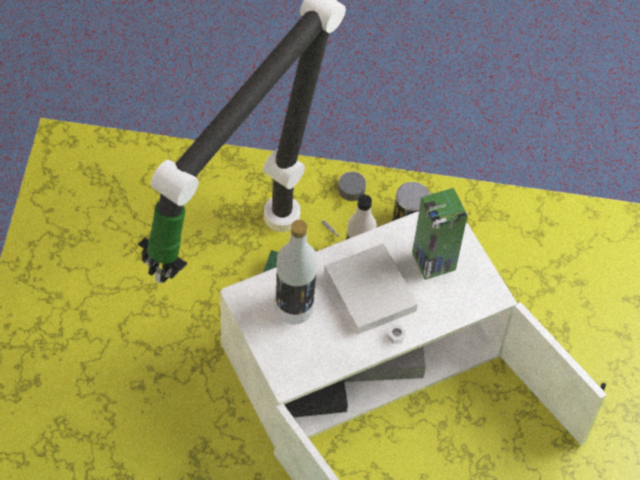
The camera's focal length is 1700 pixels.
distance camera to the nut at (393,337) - 3.29 m
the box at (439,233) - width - 0.09 m
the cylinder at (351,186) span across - 0.06 m
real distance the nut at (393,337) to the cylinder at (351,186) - 0.53 m
